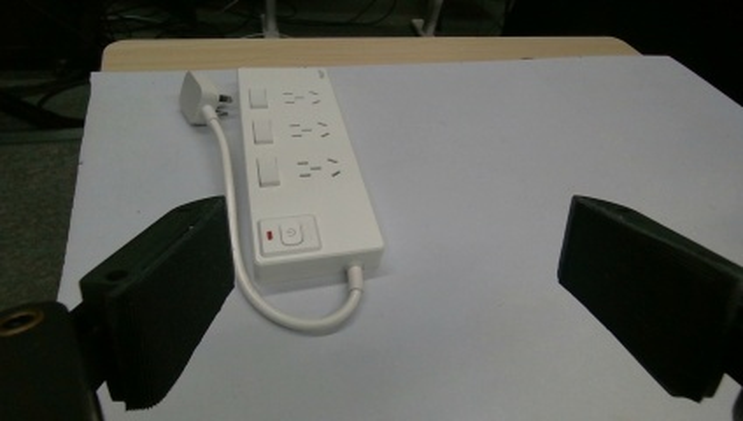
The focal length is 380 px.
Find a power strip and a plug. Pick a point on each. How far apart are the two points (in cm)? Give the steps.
Power strip: at (316, 235), depth ~ 24.8 cm
Plug: at (200, 93), depth ~ 30.6 cm
Offset in the image plane ~ 15.1 cm
Depth offset = 30.6 - 24.8 = 5.8 cm
Total distance = sqrt(offset in the image plane**2 + depth offset**2) = sqrt(15.1**2 + 5.8**2) = 16.2 cm
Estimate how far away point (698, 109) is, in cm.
49.8
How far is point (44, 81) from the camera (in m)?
1.229
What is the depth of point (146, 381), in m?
0.063
